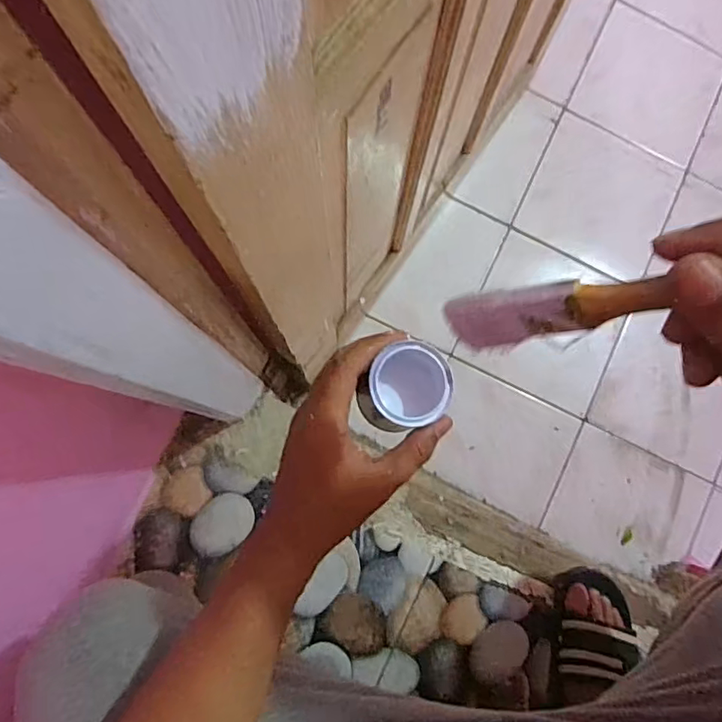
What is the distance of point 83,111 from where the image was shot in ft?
0.75

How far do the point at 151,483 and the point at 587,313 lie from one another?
63.6 cm

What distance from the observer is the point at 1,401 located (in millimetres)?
534

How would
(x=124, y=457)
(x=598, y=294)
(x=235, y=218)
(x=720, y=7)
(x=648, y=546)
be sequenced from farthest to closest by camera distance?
(x=720, y=7)
(x=648, y=546)
(x=124, y=457)
(x=235, y=218)
(x=598, y=294)

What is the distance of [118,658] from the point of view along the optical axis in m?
0.40

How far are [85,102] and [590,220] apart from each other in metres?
1.13

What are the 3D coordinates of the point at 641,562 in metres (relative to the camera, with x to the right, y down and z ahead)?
(0.548, 0.395, 1.018)

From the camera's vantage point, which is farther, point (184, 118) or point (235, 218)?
point (235, 218)

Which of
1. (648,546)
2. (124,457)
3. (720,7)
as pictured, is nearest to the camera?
(124,457)

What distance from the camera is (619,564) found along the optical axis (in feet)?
3.38

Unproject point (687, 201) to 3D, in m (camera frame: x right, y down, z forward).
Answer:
(0.711, -0.344, 1.167)

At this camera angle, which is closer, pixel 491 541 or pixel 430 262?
pixel 491 541

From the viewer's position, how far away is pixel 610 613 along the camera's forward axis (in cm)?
68.0

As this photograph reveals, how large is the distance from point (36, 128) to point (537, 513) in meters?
1.05

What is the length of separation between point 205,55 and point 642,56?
128.6 cm

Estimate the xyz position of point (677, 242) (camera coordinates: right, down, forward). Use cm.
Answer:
(10.5, -3.9, 17.7)

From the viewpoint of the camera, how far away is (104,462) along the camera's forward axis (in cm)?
65.1

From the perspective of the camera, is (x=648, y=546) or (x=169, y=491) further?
(x=648, y=546)

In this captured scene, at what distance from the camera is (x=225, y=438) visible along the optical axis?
0.73m

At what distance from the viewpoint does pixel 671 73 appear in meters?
1.18

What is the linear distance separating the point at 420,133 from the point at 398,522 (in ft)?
1.56

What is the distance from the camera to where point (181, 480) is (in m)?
0.73

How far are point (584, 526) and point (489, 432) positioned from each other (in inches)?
10.37
